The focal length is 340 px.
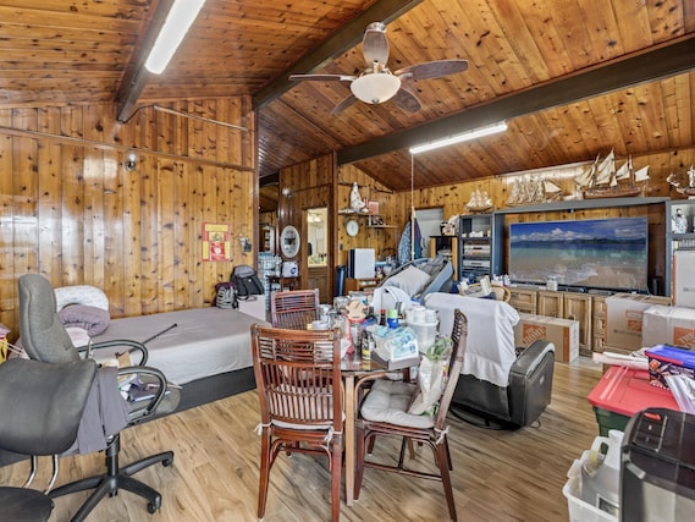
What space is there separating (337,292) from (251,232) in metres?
2.19

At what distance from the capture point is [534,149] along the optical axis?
5.00 metres

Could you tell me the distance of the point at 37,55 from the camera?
2.68 m

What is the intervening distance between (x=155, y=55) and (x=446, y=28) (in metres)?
2.68

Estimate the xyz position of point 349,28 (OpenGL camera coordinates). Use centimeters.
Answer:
(2, 225, -331)

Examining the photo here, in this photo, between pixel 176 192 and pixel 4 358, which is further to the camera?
pixel 176 192

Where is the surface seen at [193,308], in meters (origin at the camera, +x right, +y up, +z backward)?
(-2.12, -0.65, -4.60)

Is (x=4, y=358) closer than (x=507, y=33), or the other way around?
(x=4, y=358)

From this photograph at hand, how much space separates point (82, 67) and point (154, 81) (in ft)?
2.85

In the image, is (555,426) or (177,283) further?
(177,283)

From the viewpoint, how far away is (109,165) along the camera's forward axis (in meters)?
3.97

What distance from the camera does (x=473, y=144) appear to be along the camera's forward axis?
533 cm

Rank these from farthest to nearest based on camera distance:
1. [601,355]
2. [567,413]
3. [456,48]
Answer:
[456,48], [567,413], [601,355]

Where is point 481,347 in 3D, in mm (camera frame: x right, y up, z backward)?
(991, -643, -2581)

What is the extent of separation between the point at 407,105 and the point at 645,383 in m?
2.73

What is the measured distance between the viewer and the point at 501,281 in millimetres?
5433

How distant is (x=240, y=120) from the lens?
507cm

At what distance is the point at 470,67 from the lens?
382 cm

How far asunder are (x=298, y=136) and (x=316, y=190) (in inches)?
44.3

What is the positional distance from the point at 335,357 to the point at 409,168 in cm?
559

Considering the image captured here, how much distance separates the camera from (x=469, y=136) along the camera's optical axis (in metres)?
4.43

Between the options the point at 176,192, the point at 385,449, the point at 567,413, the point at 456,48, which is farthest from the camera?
the point at 176,192

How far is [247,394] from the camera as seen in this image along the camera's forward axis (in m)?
3.18
